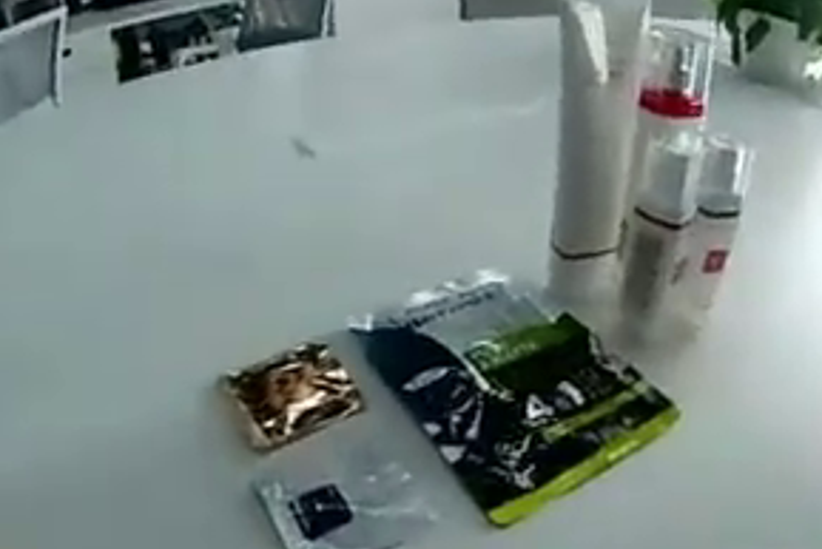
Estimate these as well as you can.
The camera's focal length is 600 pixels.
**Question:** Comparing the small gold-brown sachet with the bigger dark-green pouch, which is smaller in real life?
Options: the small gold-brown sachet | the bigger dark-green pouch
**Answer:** the small gold-brown sachet

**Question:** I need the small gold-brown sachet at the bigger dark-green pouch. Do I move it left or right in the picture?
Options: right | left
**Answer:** right

